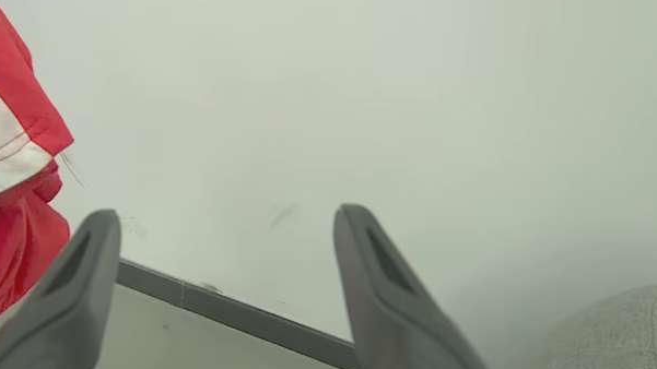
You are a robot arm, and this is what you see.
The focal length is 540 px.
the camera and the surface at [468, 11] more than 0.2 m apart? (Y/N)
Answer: Y
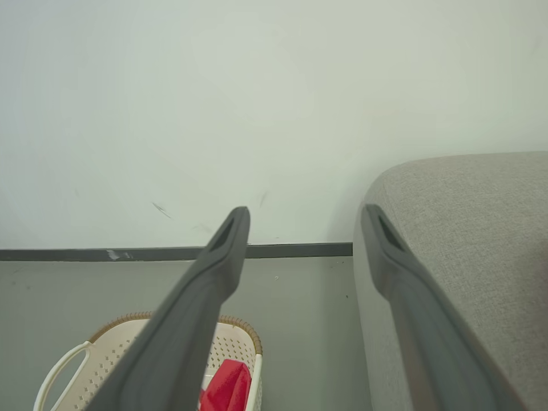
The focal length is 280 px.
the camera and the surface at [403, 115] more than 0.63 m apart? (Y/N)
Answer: N
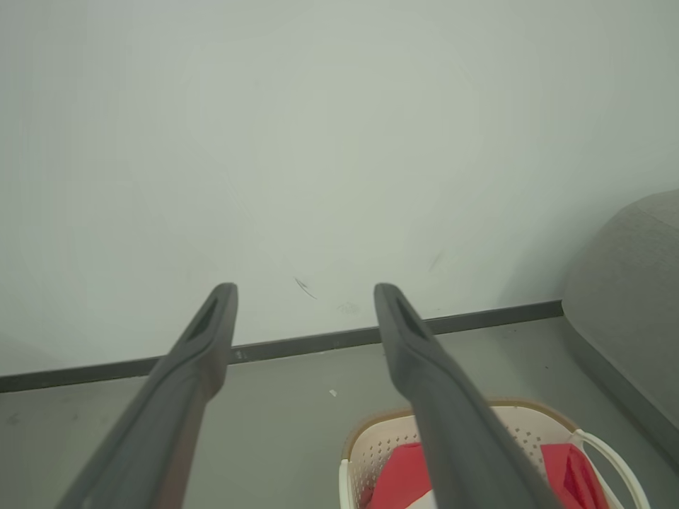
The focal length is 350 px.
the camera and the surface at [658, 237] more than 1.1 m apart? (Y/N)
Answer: N
